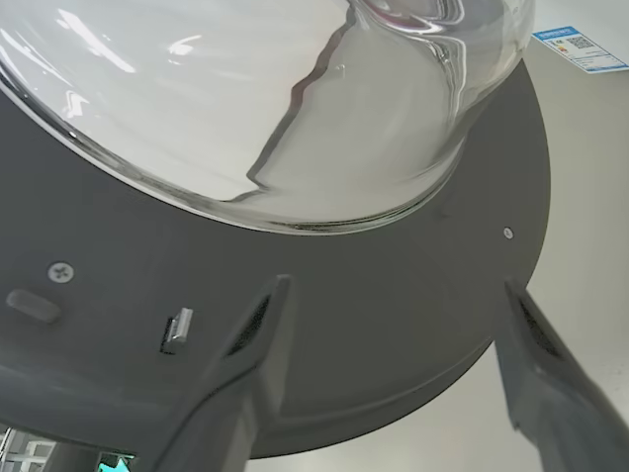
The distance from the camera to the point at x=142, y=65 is 8 in.
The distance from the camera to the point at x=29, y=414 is 7 in.
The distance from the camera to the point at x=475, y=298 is 11 in.
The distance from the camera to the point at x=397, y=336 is 10 in.
